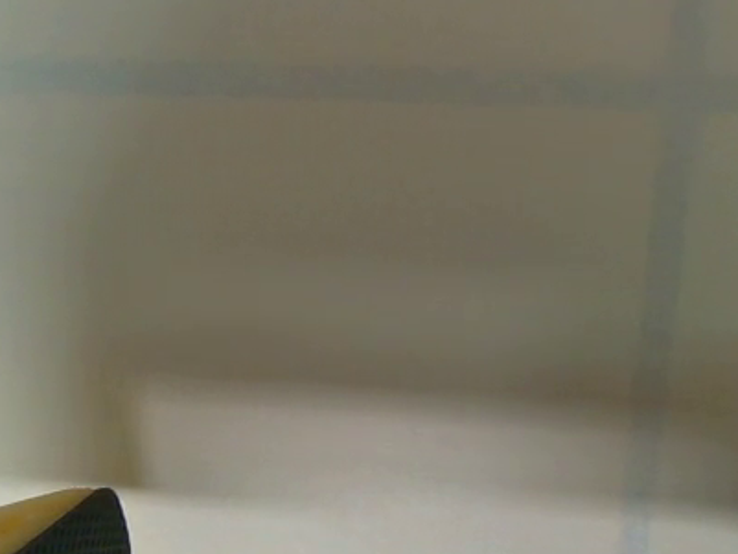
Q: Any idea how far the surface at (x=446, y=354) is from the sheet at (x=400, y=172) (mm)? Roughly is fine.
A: roughly 25 millimetres
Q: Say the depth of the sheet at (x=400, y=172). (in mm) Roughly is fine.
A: roughly 89 millimetres
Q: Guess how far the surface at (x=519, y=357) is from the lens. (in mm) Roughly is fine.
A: roughly 94 millimetres
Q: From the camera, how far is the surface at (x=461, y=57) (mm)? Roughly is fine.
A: roughly 84 millimetres
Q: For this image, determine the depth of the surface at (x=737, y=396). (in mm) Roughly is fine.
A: roughly 90 millimetres
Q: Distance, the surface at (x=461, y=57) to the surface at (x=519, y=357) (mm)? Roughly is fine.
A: roughly 38 millimetres
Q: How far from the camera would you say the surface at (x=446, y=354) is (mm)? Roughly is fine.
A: roughly 95 millimetres
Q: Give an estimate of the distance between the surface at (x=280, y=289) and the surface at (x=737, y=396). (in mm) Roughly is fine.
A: roughly 61 millimetres
